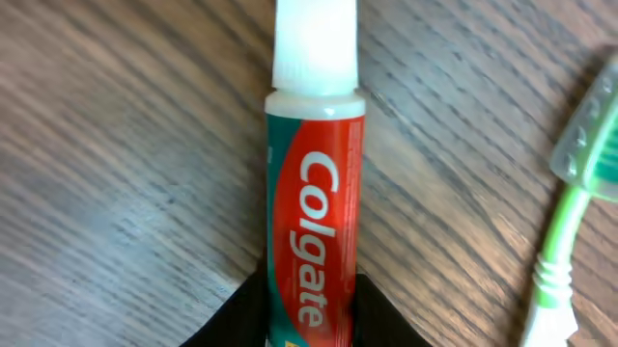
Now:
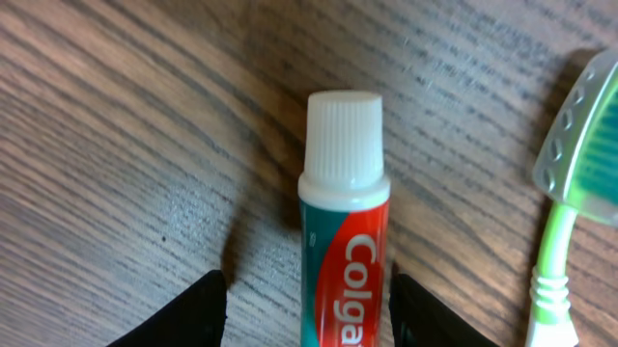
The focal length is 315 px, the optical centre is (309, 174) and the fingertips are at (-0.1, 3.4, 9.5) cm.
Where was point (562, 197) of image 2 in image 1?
[582, 180]
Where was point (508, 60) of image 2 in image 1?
[540, 45]
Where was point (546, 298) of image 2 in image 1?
[549, 283]
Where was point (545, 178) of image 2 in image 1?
[563, 164]
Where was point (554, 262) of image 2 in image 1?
[560, 248]
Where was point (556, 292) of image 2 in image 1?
[560, 278]
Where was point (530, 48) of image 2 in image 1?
[562, 37]
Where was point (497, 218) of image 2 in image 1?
[511, 203]
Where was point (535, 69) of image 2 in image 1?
[564, 58]
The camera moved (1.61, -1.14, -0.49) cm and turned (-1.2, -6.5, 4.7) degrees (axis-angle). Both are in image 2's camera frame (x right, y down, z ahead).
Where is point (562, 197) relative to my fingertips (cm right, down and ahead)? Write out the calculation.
In image 1: (582, 180)
Lens distortion: small
With the camera's turn undone = (582, 180) rotated by (1.2, 6.5, -4.7) degrees = (651, 147)
Shift in x = 651 - 562 = 89 px
Pixels from centre = 651 - 309 = 342 px
Depth = (focal length * move right - pixels from centre * move ahead) / shift = (315 * 1.61 - 342 * (-0.49)) / 89 = (507.15 - (-167.58)) / 89 = 674.73 / 89 = 7.6 cm
Right of the camera = (x - centre x) * depth / focal length = (562 - 309) * 7.6 / 315 = 6.1 cm
Down from the camera = (y - centre y) * depth / focal length = (197 - 174) * 7.6 / 315 = 0.6 cm
From the fingertips = (right, down, depth) - fingertips = (6.1, 0.6, 7.6) - (-0.1, 3.4, 9.5) = (6.2, -2.8, -1.9) cm
Between the fingers? no
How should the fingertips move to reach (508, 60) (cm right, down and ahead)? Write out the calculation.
In image 1: (540, 45)
Lens distortion: small
With the camera's turn undone = (540, 45) rotated by (1.2, 6.5, -4.7) degrees = (590, 2)
Shift in x = 590 - 508 = 82 px
Pixels from centre = 590 - 309 = 281 px
Depth = (focal length * move right - pixels from centre * move ahead) / shift = (315 * 1.61 - 281 * (-0.49)) / 82 = (507.15 - (-137.69)) / 82 = 644.84 / 82 = 7.9 cm
Right of the camera = (x - centre x) * depth / focal length = (508 - 309) * 7.9 / 315 = 5.0 cm
Down from the camera = (y - centre y) * depth / focal length = (60 - 174) * 7.9 / 315 = -2.9 cm
From the fingertips = (right, down, depth) - fingertips = (5.0, -2.9, 7.9) - (-0.1, 3.4, 9.5) = (5.1, -6.3, -1.6) cm
Between the fingers? no
